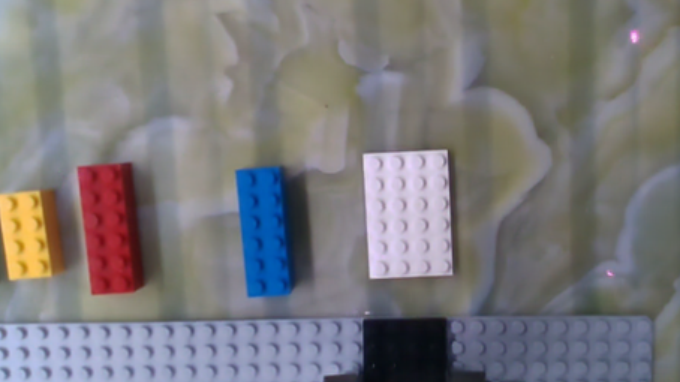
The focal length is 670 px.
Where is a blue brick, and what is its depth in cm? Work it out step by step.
Location: (267, 253)
Edge pixels: (258, 168), (271, 296)
Apparent size = √((271 − 258)² + (296 − 168)²) = 129 px
True size ≈ 4.8 cm
Distance = focal length × true size / apparent size = 670 × 4.8 / 129 = 24.9 cm
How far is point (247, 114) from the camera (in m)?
0.26
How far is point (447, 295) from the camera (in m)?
0.26
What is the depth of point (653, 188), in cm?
26.0
